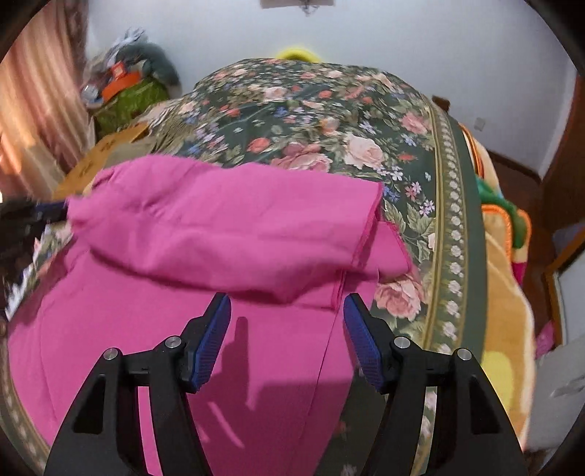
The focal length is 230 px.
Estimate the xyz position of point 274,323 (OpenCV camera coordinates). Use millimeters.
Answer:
(-8, 50, 135)

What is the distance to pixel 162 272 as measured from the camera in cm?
15.0

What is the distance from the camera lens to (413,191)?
202 mm

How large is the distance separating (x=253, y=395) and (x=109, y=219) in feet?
0.624

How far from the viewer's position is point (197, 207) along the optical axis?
168mm

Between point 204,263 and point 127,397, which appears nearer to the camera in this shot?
point 127,397

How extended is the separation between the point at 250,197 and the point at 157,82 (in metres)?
1.767

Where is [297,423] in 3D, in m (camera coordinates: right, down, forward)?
(0.006, 0.100, 0.095)

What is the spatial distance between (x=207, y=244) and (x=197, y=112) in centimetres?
52.8

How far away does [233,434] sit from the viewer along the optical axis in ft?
0.298

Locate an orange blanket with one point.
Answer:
(508,311)

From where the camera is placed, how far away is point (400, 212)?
191mm

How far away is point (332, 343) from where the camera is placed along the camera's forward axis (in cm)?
12.4

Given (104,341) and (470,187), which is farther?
(470,187)

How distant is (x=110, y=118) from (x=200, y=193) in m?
1.652

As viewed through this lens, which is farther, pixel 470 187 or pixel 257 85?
pixel 257 85

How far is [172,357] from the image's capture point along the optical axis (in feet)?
0.206

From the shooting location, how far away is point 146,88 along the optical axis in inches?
42.40

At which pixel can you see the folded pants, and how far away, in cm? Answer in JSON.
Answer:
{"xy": [227, 234], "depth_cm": 15.1}
